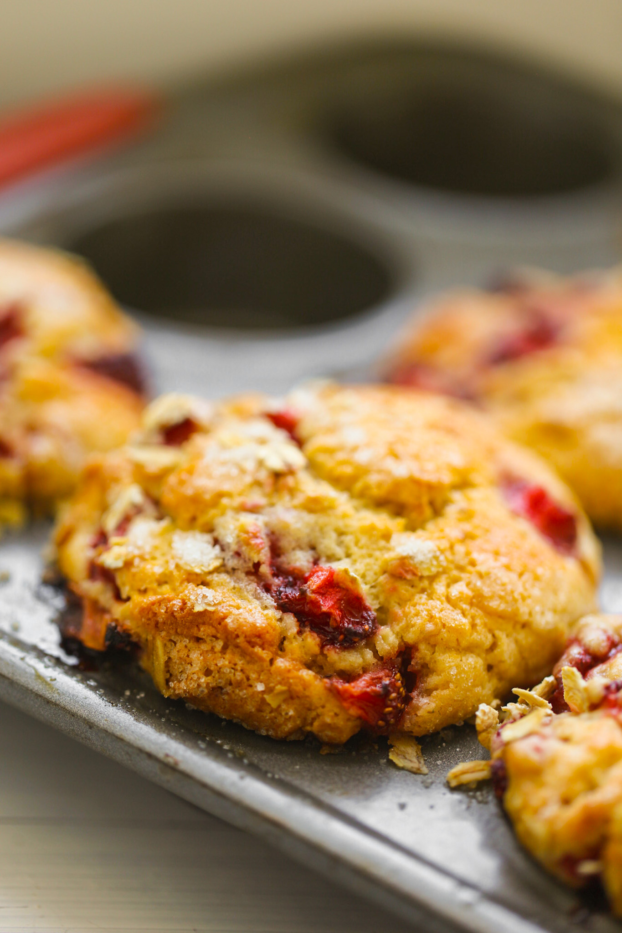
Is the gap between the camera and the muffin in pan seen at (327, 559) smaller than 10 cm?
nope
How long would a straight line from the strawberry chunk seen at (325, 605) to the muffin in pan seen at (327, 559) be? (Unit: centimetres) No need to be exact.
1 cm
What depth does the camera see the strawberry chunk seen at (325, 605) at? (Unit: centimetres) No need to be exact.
21 cm
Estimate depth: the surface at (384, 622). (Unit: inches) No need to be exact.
8 in
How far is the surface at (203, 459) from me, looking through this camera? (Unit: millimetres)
228 mm
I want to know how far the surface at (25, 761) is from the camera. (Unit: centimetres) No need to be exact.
23 cm
